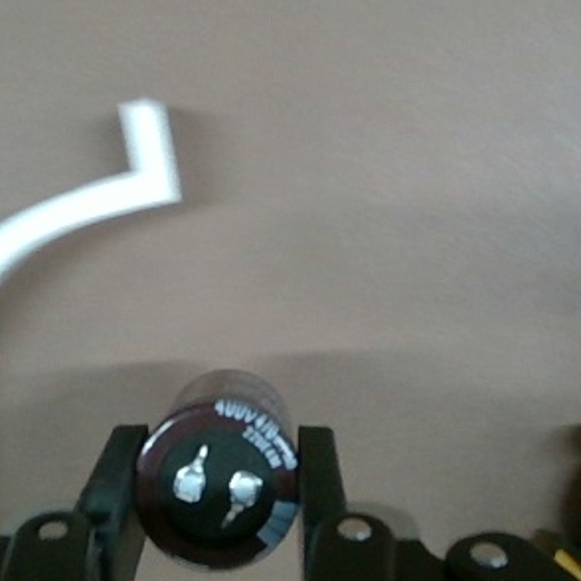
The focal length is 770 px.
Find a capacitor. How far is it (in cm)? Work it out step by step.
Position in the image: (214, 465)
Edge pixels: (135, 469), (299, 469)
Size in pixels = 299 − 135 = 164 px
Real size ≈ 3.0 cm
Distance = focal length × real size ÷ size in pixels = 770 × 3.0 ÷ 164 = 14.1 cm
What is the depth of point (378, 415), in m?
0.211
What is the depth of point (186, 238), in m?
0.208
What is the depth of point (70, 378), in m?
0.205
